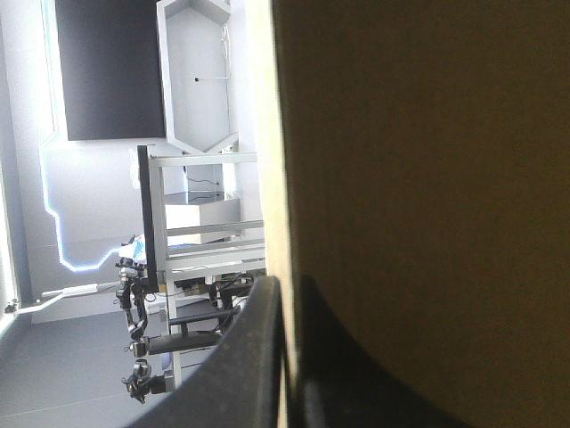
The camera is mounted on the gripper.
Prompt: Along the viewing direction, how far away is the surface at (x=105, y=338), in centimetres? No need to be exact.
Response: 510 cm

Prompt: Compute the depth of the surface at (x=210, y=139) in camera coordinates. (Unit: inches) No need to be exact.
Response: 239 in

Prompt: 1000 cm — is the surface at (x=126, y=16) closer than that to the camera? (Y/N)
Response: Y

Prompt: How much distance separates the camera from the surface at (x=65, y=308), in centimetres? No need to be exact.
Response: 571 cm

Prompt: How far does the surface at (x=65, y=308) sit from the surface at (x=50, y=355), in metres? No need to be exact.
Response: 0.92 m

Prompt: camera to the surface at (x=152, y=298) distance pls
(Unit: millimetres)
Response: 3250 mm

